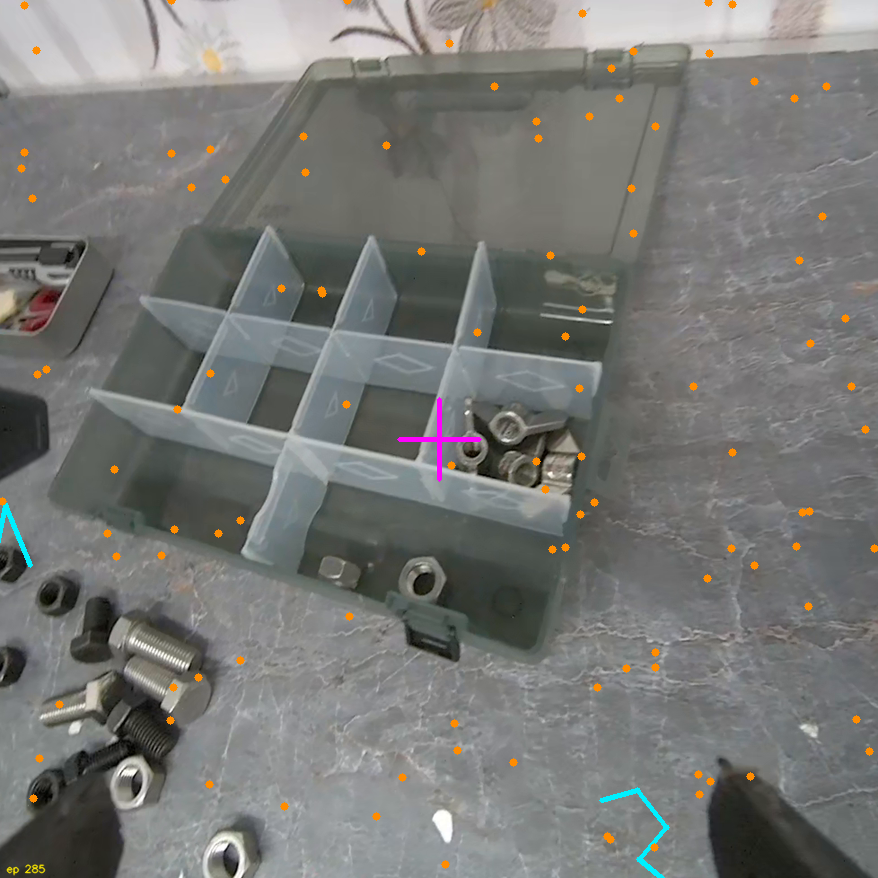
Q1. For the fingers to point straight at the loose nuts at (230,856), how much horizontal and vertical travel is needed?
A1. Left: 0.087 m, then down: 0.206 m

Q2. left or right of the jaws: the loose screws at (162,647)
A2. Left

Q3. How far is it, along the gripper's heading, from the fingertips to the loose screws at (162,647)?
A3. 0.197 m

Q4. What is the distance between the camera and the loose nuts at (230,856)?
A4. 0.300 m

